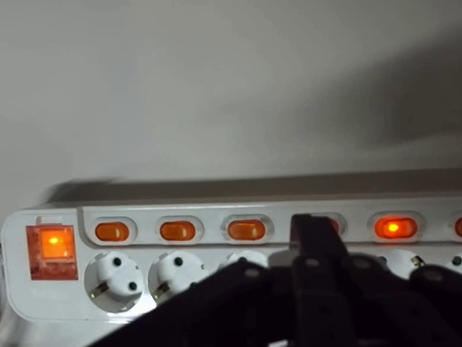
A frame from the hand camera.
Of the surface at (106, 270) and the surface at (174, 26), the surface at (174, 26) is lower.
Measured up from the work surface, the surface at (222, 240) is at 3cm.
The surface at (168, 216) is 4cm above the work surface.
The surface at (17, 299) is 4cm above the work surface.
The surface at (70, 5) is 0cm above the work surface.
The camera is 28cm above the work surface.
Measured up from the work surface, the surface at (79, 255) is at 4cm.
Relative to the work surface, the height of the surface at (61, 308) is 4cm.
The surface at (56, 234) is 4cm above the work surface.
